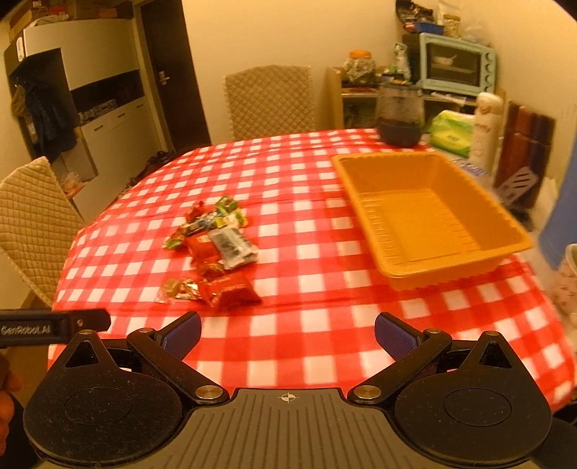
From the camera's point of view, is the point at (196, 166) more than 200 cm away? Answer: nope
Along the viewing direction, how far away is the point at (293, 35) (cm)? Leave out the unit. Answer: 109.1
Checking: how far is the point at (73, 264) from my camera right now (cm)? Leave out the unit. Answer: 40.9
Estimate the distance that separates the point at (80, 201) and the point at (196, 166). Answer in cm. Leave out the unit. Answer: 178.6
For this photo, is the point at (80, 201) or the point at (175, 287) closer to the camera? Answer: point at (175, 287)
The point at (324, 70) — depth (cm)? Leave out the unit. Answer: 121.0
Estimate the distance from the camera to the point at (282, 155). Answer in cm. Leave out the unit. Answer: 60.1
